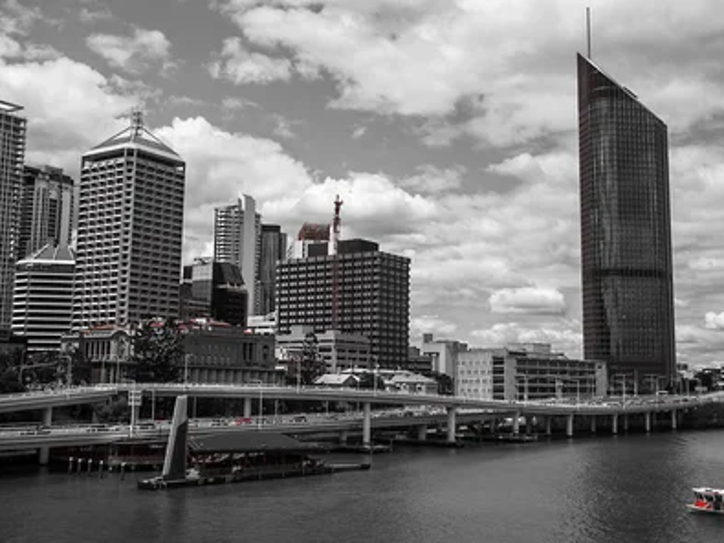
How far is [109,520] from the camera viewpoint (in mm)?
76058

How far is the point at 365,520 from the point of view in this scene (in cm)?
7881

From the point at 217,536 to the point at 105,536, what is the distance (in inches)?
344

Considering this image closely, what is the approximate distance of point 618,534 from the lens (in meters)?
73.6

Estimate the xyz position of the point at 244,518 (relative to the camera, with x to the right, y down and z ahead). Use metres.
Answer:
(-10.60, 22.33, 78.33)

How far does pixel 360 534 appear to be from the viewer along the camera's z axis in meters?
72.3

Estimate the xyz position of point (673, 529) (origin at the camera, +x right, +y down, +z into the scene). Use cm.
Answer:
(2822, 2331, 7664)

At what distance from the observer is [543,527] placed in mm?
76883

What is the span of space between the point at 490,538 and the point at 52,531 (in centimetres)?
3611

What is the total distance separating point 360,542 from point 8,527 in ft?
95.6

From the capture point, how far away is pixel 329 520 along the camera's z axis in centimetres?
7813

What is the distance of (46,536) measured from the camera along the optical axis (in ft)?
227

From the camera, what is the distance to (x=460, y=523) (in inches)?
3098

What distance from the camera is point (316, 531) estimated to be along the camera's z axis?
73.0 m

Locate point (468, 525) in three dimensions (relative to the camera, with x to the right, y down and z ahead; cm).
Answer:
(969, 2307, 7773)

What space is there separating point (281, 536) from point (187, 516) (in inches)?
482
